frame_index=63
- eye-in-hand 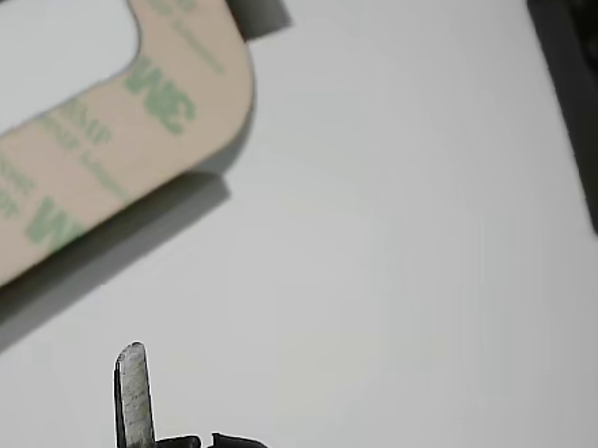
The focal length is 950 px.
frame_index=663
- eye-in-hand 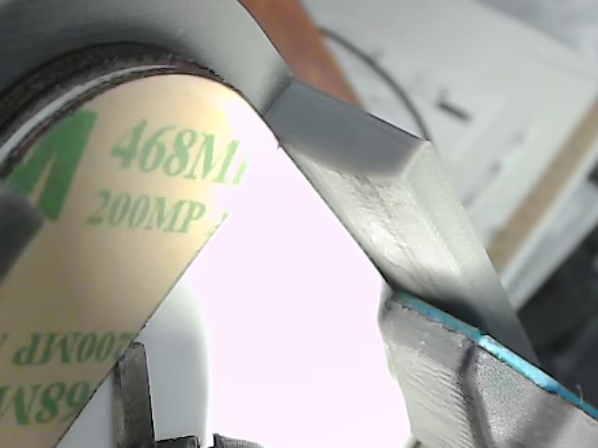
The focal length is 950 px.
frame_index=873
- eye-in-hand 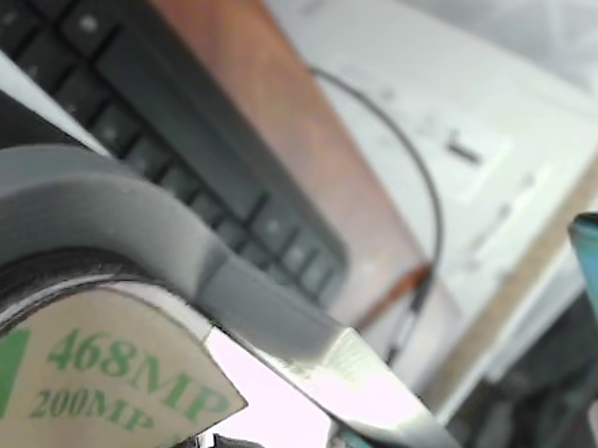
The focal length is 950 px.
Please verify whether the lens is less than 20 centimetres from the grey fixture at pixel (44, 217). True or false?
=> true
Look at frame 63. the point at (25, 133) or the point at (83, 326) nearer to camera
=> the point at (25, 133)
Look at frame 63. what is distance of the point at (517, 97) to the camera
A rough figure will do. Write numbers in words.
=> forty-seven centimetres
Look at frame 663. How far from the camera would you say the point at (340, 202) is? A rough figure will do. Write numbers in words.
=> twelve centimetres
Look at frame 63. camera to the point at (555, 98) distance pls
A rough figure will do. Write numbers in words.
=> fifty centimetres
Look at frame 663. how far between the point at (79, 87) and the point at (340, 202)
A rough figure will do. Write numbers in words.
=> five centimetres
